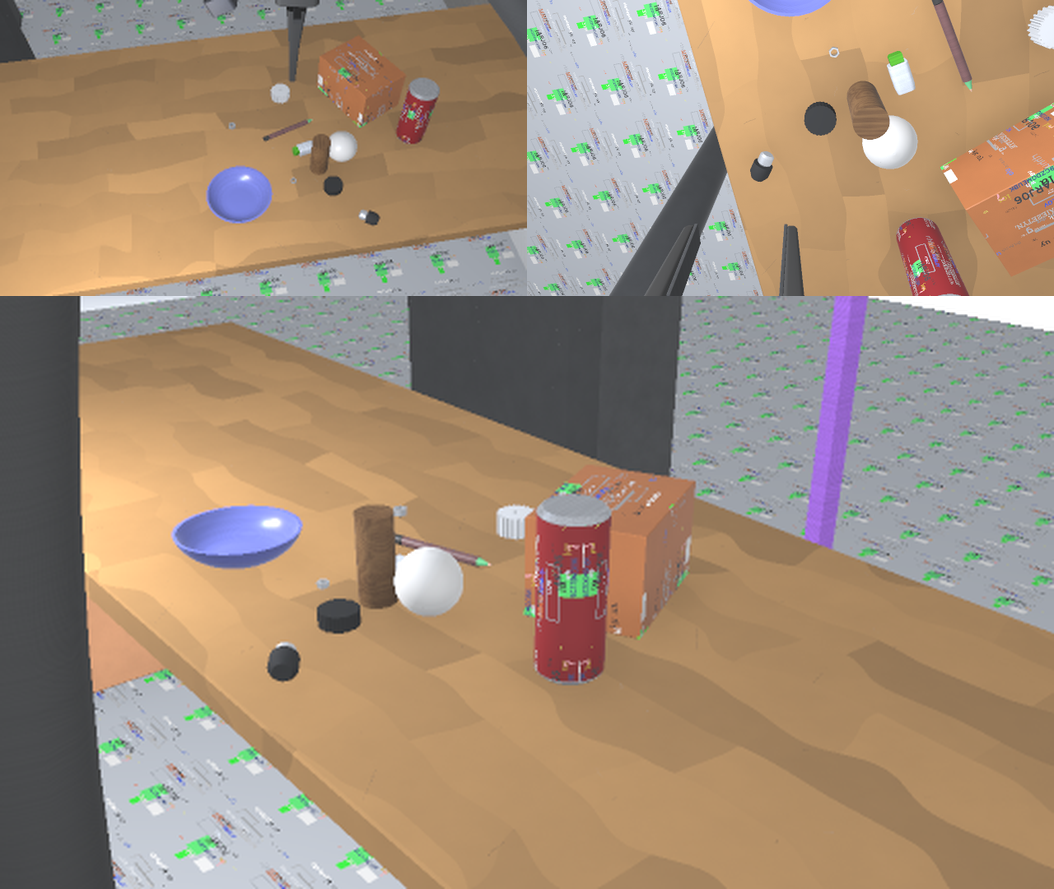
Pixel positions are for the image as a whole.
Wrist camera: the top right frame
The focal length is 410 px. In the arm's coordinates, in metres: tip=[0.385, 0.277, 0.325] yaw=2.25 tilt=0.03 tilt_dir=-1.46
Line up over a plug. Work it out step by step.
Plug: pixel (900, 73)
Going straight down, the gripper lands at: (793, 41)
Error right in the image ≈ 0.108 m
Error up in the image ≈ -0.029 m
Image right, in the arm's axes = (cos(yaw), sin(yaw)) = (cos(2.25), sin(2.25)) = (-0.628, 0.778)
Image up, in the arm's axes = (-sin(yaw), cos(yaw)) = (-0.778, -0.628)
Move = error right × image right + error up × image up = 0.108 × (-0.628, 0.778) + (-0.029) × (-0.778, -0.628) = (-0.045, 0.102) m
Target = tip + move = (0.385, 0.277) + (-0.045, 0.102) = (0.340, 0.379) m
Distance to move = √((-0.045)² + 0.102²) = 0.111 m
Lined up to begin with (within 0.02 m)? 0.111 ≥ 0.02, so no
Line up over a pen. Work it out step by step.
Pen: pixel (953, 42)
Going straight down, the gripper lands at: (793, 41)
Error right in the image ≈ 0.158 m
Error up in the image ≈ 0.000 m
Image right, in the arm's axes = (cos(yaw), sin(yaw)) = (cos(2.25), sin(2.25)) = (-0.628, 0.778)
Image up, in the arm's axes = (-sin(yaw), cos(yaw)) = (-0.778, -0.628)
Move = error right × image right + error up × image up = 0.158 × (-0.628, 0.778) + 0.000 × (-0.778, -0.628) = (-0.099, 0.123) m
Target = tip + move = (0.385, 0.277) + (-0.099, 0.123) = (0.286, 0.400) m
Distance to move = √((-0.099)² + 0.123²) = 0.158 m
Lined up to begin with (within 0.02 m)? 0.158 ≥ 0.02, so no
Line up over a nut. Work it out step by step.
Nut: pixel (835, 55)
Going straight down, the gripper lands at: (793, 41)
Error right in the image ≈ 0.042 m
Error up in the image ≈ -0.013 m
Image right, in the arm's axes = (cos(yaw), sin(yaw)) = (cos(2.25), sin(2.25)) = (-0.628, 0.778)
Image up, in the arm's axes = (-sin(yaw), cos(yaw)) = (-0.778, -0.628)
Move = error right × image right + error up × image up = 0.042 × (-0.628, 0.778) + (-0.013) × (-0.778, -0.628) = (-0.016, 0.041) m
Target = tip + move = (0.385, 0.277) + (-0.016, 0.041) = (0.369, 0.318) m
Distance to move = √((-0.016)² + 0.041²) = 0.044 m
Lined up to begin with (within 0.02 m)? 0.044 ≥ 0.02, so no
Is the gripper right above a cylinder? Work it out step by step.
Cylinder: pixel (867, 111)
Going straight down, the gripper lands at: (793, 41)
Error right in the image ≈ 0.068 m
Error up in the image ≈ -0.047 m
Image right, in the arm's axes = (cos(yaw), sin(yaw)) = (cos(2.25), sin(2.25)) = (-0.628, 0.778)
Image up, in the arm's axes = (-sin(yaw), cos(yaw)) = (-0.778, -0.628)
Move = error right × image right + error up × image up = 0.068 × (-0.628, 0.778) + (-0.047) × (-0.778, -0.628) = (-0.006, 0.082) m
Target = tip + move = (0.385, 0.277) + (-0.006, 0.082) = (0.379, 0.359) m
Distance to move = √((-0.006)² + 0.082²) = 0.082 m
Lined up (within 0.02 m)? 0.082 ≥ 0.02, so no
